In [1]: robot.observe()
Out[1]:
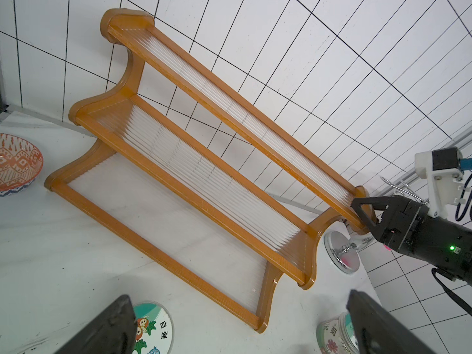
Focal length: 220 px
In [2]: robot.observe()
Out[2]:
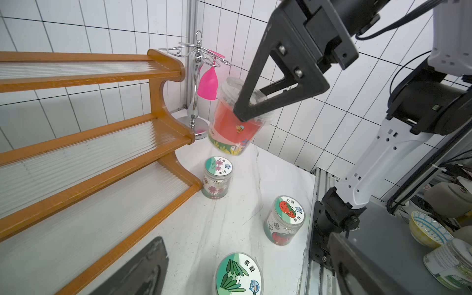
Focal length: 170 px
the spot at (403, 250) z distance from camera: 51.5 cm.
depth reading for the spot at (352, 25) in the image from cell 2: 12.4 cm.
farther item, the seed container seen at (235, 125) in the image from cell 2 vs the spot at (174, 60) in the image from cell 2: The spot at (174, 60) in the image from cell 2.
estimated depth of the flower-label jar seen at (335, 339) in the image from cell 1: 47.1 cm.
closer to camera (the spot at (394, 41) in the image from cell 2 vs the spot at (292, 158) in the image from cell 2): The spot at (394, 41) in the image from cell 2.
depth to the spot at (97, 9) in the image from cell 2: 43.8 cm.
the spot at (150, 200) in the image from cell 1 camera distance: 50.8 cm.
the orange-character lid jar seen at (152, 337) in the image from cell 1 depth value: 28.5 cm.
